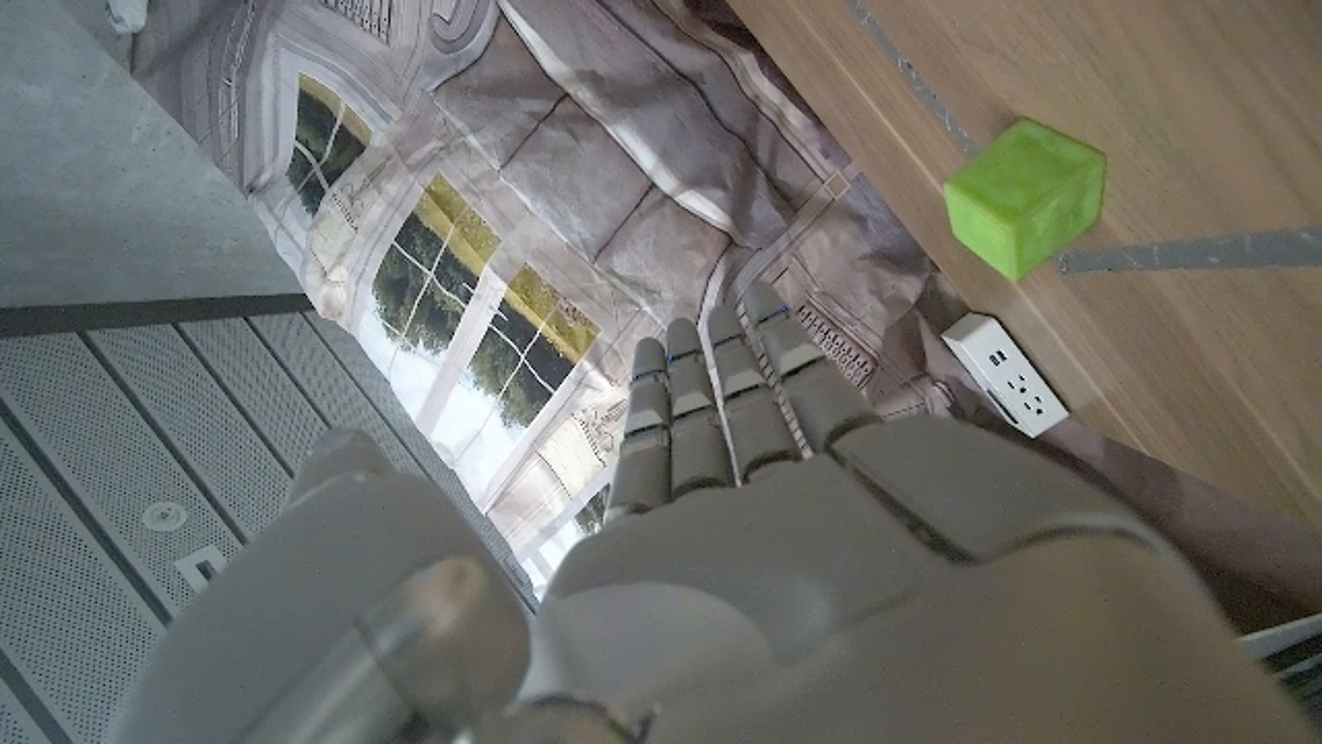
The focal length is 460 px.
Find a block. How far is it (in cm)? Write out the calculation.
Location: (1025, 193)
Endpoints: (989, 148), (1068, 240)
Apparent size = √((1068 - 989)² + (240 - 148)²) = 121 px
Physical size ≈ 7.0 cm
Depth = focal length × physical size / apparent size = 460 × 7.0 / 121 = 26.6 cm
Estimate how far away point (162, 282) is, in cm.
132.2
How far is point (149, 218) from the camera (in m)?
1.166
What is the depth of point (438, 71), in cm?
72.5
